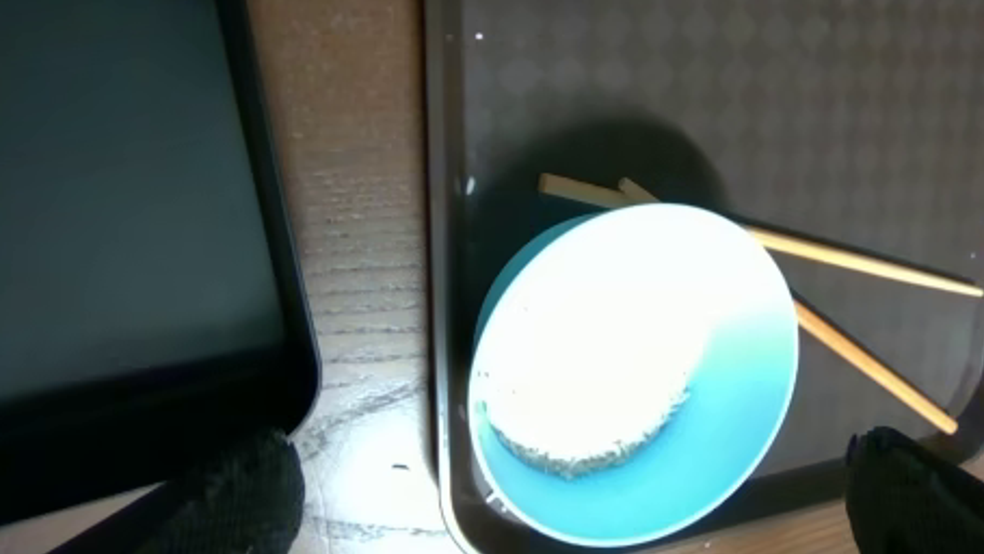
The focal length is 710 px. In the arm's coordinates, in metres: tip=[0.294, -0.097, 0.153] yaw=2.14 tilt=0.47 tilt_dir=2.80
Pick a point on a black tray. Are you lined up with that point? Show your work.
Black tray: pixel (96, 336)
Where the gripper would land: (392, 235)
Offset right in the image ≈ -0.091 m
Offset up in the image ≈ -0.026 m
Image right, in the arm's axes = (cos(yaw), sin(yaw)) = (cos(2.14), sin(2.14)) = (-0.539, 0.842)
Image up, in the arm's axes = (-sin(yaw), cos(yaw)) = (-0.842, -0.539)
Move = offset right × image right + offset up × image up = -0.091 × (-0.539, 0.842) + (-0.026) × (-0.842, -0.539) = (0.071, -0.063) m
Target = tip + move = (0.294, -0.097) + (0.071, -0.063) = (0.365, -0.160) m
Length of the move = √(0.071² + (-0.063)²) = 0.095 m
Lined up (within 0.02 m)? 0.095 ≥ 0.02, so no
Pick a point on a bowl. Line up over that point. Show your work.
Bowl: pixel (643, 280)
Where the gripper would land: (392, 235)
Offset right in the image ≈ 0.093 m
Offset up in the image ≈ -0.020 m
Image right, in the arm's axes = (cos(yaw), sin(yaw)) = (cos(2.14), sin(2.14)) = (-0.539, 0.842)
Image up, in the arm's axes = (-sin(yaw), cos(yaw)) = (-0.842, -0.539)
Move = offset right × image right + offset up × image up = 0.093 × (-0.539, 0.842) + (-0.020) × (-0.842, -0.539) = (-0.033, 0.089) m
Target = tip + move = (0.294, -0.097) + (-0.033, 0.089) = (0.261, -0.008) m
Length of the move = √((-0.033)² + 0.089²) = 0.095 m
Lined up before moving (within 0.02 m)? 0.095 ≥ 0.02, so no
